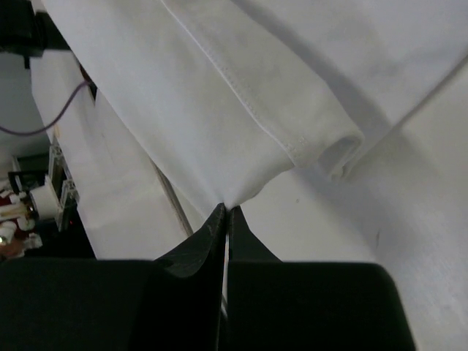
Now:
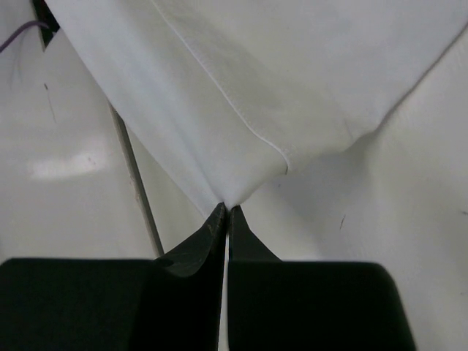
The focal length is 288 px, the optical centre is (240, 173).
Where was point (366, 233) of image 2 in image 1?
[409, 251]
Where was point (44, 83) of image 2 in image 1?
[101, 132]
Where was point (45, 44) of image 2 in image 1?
[94, 98]
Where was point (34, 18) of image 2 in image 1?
[83, 79]
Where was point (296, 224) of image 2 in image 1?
[323, 243]
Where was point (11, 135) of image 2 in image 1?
[94, 179]
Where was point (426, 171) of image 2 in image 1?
out of view
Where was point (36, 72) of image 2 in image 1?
[94, 124]
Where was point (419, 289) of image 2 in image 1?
out of view
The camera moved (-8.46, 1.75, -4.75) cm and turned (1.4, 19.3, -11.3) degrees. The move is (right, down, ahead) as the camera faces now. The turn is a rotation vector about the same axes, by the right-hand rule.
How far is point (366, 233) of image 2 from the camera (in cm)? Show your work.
In image 1: (409, 251)
Lens distortion: small
Corrected for the turn = (409, 251) rotated by (-1.4, -19.3, 11.3) degrees = (281, 269)
Shift in x = 281 - 366 = -85 px
Pixels from centre = 281 - 240 = 41 px
Depth = (focal length * move right - pixels from centre * move ahead) / shift = (288 * (-8.46) - 41 * (-4.75)) / (-85) = (-2436.48 - (-194.75)) / (-85) = -2241.73 / (-85) = 26.4 cm
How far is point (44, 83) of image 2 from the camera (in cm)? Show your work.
In image 1: (101, 132)
Lens distortion: small
Corrected for the turn = (101, 132) rotated by (-1.4, -19.3, 11.3) degrees = (-32, 85)
Shift in x = -32 - 44 = -76 px
Pixels from centre = -32 - 240 = -272 px
Depth = (focal length * move right - pixels from centre * move ahead) / shift = (288 * (-8.46) - (-272) * (-4.75)) / (-76) = (-2436.48 - 1292) / (-76) = -3728.48 / (-76) = 49.1 cm
